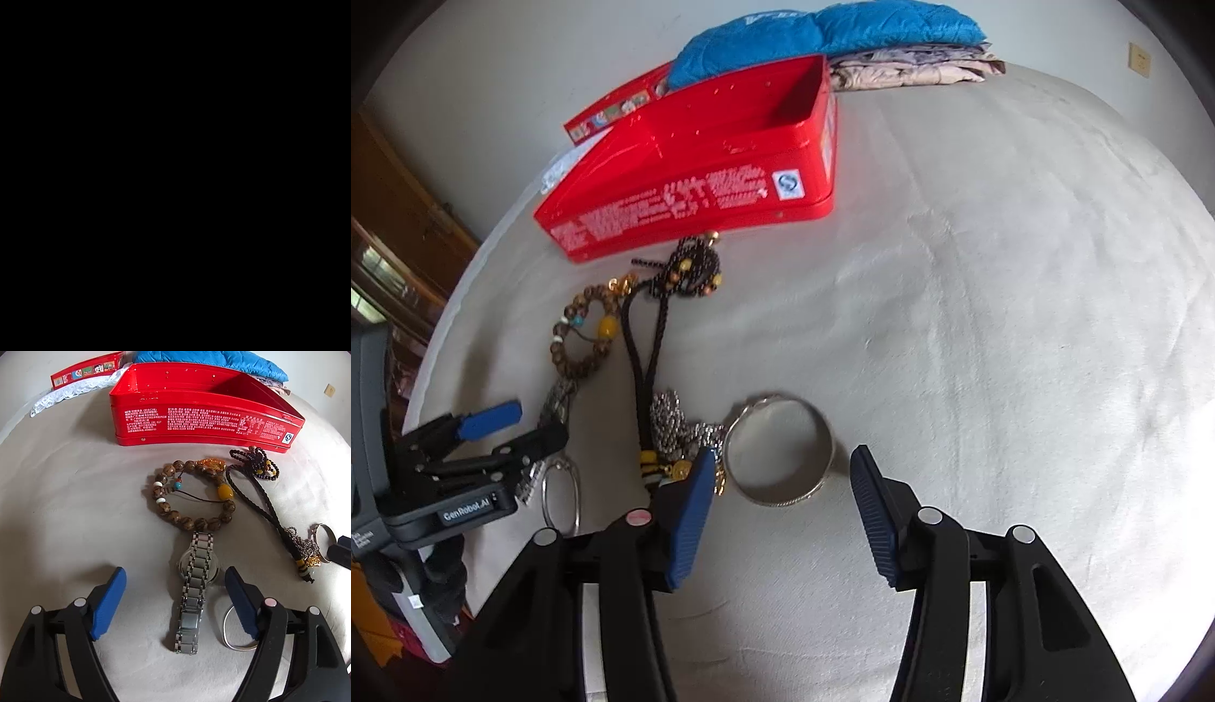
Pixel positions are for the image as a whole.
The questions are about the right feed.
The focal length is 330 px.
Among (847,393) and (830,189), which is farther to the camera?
(830,189)

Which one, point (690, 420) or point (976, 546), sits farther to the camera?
point (690, 420)

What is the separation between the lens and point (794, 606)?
10.8cm

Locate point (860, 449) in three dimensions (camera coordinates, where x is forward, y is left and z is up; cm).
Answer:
(11.4, -2.8, -2.9)

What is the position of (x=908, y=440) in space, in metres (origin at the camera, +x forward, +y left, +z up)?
(0.127, -0.052, -0.030)

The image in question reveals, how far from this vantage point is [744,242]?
0.665ft

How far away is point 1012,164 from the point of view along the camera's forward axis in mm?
183

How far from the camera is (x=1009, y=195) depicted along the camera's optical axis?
0.17 meters

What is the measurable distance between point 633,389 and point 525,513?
127mm

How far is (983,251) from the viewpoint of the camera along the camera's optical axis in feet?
0.51

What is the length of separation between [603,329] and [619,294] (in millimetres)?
31

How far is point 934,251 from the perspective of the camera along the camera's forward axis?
164 millimetres

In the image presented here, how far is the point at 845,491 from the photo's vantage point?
0.411 feet

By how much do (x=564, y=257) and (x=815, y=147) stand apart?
0.898ft

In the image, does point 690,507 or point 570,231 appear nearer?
point 690,507

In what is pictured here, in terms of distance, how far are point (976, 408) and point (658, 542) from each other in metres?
0.13

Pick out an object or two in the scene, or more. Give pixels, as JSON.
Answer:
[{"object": "wide silver bangle", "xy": [783, 498]}, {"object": "tangled silver chain", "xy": [670, 422]}]

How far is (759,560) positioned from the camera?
4.74 inches
